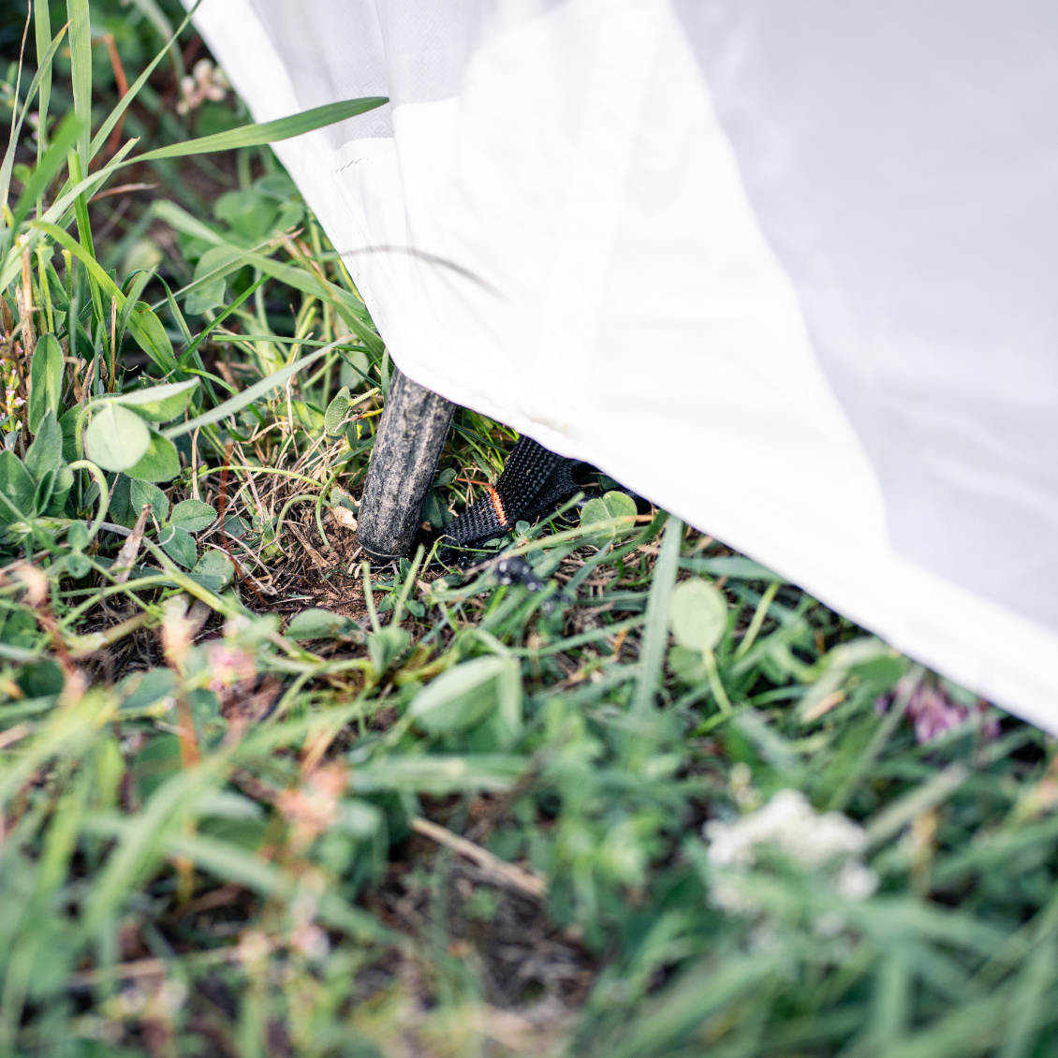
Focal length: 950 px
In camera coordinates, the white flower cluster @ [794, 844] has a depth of 0.215 meters.
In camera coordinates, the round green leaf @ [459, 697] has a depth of 0.248 meters.
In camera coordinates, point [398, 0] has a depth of 0.274 meters.
